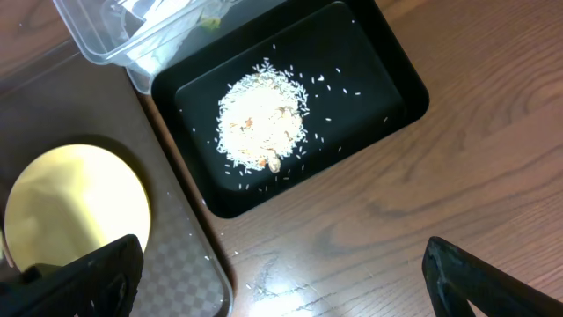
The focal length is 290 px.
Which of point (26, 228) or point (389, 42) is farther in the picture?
point (26, 228)

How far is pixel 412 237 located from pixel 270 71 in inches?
10.31

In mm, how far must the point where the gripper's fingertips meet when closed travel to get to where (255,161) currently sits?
259

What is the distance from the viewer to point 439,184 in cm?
33.6

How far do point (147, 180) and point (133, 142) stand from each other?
52mm

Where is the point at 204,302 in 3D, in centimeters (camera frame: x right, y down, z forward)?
(-9.2, 17.9, 35.0)

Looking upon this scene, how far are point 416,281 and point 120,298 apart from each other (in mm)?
341

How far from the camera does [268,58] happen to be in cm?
35.5

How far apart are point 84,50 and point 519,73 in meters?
0.47

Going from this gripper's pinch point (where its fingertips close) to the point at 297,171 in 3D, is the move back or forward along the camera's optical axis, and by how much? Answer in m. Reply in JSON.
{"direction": "forward", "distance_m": 0.250}

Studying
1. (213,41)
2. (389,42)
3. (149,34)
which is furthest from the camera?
(213,41)

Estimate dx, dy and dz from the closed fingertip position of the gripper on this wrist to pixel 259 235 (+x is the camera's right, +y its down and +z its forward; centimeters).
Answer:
(-2.4, 6.1, 25.4)

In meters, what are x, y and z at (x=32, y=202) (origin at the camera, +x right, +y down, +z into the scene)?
(-0.318, 0.058, 0.365)

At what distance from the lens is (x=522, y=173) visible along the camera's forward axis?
1.081 ft

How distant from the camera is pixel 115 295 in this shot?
0.08 meters

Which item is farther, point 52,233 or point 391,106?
point 52,233

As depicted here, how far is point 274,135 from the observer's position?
0.35 metres

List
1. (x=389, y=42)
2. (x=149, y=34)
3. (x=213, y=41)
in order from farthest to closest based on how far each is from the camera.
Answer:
1. (x=213, y=41)
2. (x=389, y=42)
3. (x=149, y=34)

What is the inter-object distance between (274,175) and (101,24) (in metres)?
0.25

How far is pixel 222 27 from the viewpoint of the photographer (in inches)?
13.23

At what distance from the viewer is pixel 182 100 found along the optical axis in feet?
1.18

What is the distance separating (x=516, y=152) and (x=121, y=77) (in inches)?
19.42

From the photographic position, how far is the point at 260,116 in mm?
351

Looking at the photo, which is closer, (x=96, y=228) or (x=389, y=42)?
(x=389, y=42)

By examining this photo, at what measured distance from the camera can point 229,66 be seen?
35.7 centimetres

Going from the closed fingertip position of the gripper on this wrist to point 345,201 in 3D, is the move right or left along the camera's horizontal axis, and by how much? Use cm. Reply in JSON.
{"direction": "right", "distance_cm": 8.0}

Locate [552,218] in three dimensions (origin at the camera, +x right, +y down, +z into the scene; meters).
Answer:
(0.315, 0.071, 0.325)
